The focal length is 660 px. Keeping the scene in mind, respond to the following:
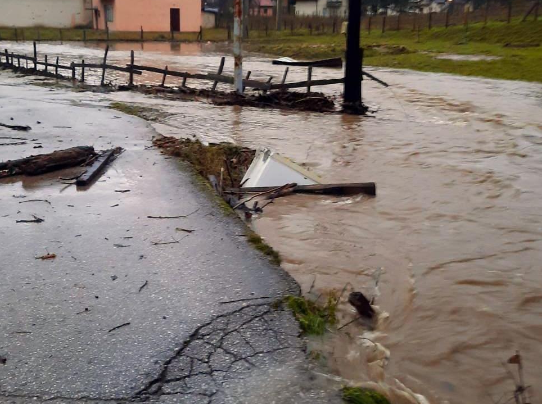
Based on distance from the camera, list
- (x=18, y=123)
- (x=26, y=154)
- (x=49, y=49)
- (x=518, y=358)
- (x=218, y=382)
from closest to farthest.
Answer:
(x=218, y=382) < (x=518, y=358) < (x=26, y=154) < (x=18, y=123) < (x=49, y=49)

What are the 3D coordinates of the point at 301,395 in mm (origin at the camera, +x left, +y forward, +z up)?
(-170, 3705, -1076)

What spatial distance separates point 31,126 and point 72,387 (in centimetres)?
927

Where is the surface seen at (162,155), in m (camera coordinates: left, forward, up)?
(1.59, 9.71, 0.68)

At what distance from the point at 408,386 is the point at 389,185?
5.63 meters

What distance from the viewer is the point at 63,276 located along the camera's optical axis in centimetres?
529

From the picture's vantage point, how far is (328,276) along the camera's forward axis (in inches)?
229

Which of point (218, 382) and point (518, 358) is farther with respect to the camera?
point (518, 358)

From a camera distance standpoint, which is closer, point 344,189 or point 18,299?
point 18,299

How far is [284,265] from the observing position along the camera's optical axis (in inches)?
236

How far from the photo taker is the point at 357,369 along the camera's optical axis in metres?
4.16

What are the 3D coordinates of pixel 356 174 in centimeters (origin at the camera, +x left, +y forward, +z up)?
(-133, 1030, 43)

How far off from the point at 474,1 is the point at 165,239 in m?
61.1

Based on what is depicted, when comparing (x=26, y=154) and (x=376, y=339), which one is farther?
(x=26, y=154)

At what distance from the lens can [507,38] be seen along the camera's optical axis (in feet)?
117

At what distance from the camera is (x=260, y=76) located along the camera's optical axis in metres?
27.3

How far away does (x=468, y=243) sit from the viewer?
6.97m

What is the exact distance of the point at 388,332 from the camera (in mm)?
4814

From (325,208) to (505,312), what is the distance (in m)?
3.02

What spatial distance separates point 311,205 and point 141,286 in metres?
3.32

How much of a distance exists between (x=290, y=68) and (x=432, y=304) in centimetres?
2719

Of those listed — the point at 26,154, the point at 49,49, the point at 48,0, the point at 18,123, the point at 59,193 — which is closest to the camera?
the point at 59,193

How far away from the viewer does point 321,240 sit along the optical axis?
6.82 meters
